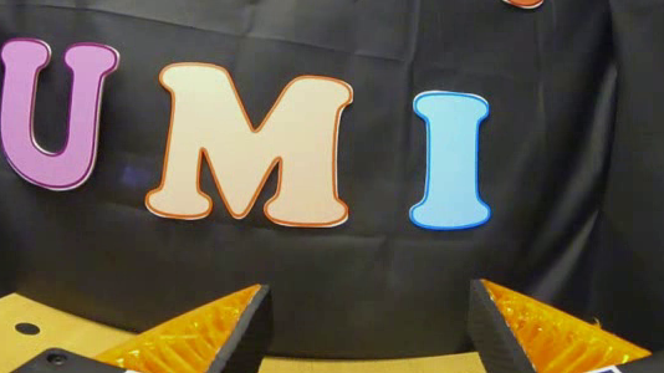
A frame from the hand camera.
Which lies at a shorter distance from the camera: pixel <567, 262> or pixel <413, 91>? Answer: Pixel <413, 91> is closer to the camera.
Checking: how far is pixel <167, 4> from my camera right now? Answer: I'd estimate 25.1 inches.
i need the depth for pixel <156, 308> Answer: About 27.1 inches.
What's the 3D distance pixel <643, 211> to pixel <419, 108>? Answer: Straight line: 25.3 inches.
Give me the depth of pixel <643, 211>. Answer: About 29.7 inches from the camera.
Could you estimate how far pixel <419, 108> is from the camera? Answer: About 29.1 inches.
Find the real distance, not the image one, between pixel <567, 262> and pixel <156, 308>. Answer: About 36.5 inches, straight-line.
